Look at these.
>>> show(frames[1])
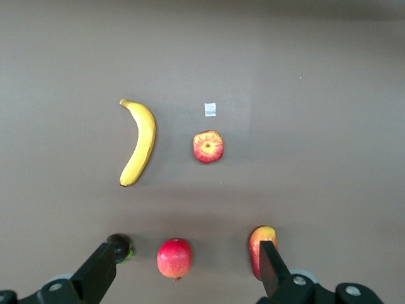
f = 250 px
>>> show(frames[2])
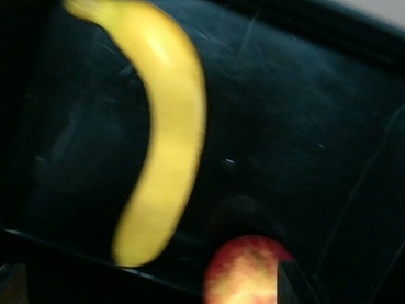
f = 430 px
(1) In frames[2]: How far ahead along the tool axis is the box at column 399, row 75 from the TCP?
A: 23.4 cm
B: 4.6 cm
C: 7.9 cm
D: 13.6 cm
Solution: D: 13.6 cm
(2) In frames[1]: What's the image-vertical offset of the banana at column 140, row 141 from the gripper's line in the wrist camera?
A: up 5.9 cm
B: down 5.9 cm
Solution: A: up 5.9 cm
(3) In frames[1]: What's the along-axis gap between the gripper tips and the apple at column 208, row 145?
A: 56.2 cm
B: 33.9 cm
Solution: B: 33.9 cm
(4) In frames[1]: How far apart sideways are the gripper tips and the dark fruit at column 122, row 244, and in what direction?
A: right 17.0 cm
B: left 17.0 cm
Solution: B: left 17.0 cm
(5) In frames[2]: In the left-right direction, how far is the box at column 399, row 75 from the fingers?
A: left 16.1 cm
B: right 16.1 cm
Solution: B: right 16.1 cm
